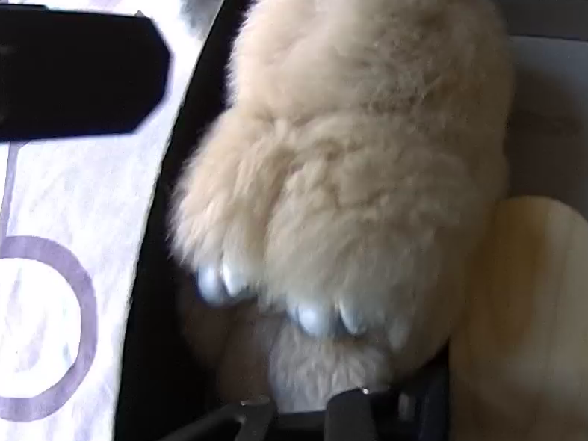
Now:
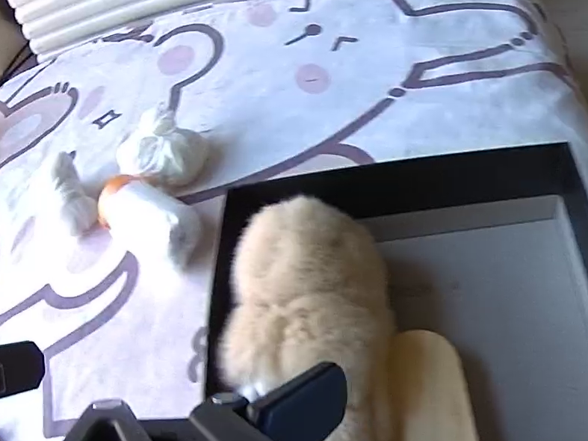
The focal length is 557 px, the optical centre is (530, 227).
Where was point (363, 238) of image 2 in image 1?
[486, 22]
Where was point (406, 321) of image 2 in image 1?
[526, 178]
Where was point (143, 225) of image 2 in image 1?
out of view
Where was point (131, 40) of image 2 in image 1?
out of view
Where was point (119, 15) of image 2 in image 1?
out of view
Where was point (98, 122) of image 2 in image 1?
out of view
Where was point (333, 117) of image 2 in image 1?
out of view
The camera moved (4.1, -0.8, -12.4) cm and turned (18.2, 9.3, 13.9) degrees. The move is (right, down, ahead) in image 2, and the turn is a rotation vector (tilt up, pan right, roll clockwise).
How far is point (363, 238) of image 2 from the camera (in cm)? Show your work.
Match in image 1: (486, 22)
Lens distortion: too large to triangulate
Estimated depth: about 27.8 cm
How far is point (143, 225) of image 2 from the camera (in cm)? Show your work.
Match in image 1: out of view, so can't triangulate
Estimated depth: about 29.5 cm
